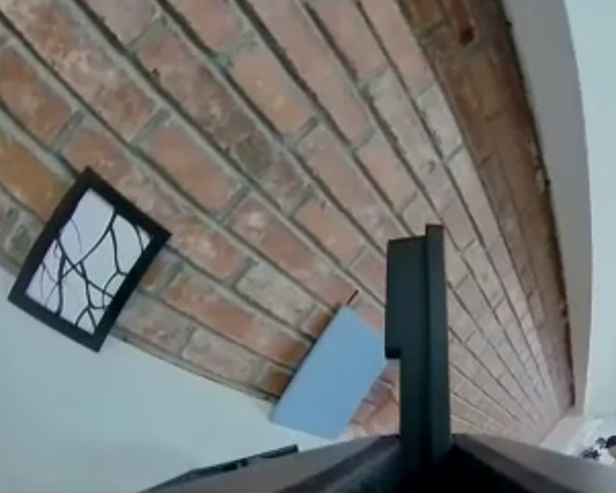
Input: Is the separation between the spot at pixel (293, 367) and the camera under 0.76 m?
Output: Yes.
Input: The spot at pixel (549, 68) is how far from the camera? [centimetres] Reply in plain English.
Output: The camera sees the spot at pixel (549, 68) at a depth of 33.7 cm.
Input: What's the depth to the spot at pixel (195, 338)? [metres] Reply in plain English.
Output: From where the picture was taken, the spot at pixel (195, 338) is about 0.410 m away.
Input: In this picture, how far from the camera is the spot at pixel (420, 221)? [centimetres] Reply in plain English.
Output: Relative to the camera, the spot at pixel (420, 221) sits at a depth of 47.8 cm.
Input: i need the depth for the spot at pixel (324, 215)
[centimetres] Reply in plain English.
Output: From where the picture was taken, the spot at pixel (324, 215) is about 41.8 cm away.
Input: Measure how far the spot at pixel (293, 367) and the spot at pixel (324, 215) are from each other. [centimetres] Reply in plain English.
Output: Going straight from the spot at pixel (293, 367) to the spot at pixel (324, 215) covers 24.8 cm.
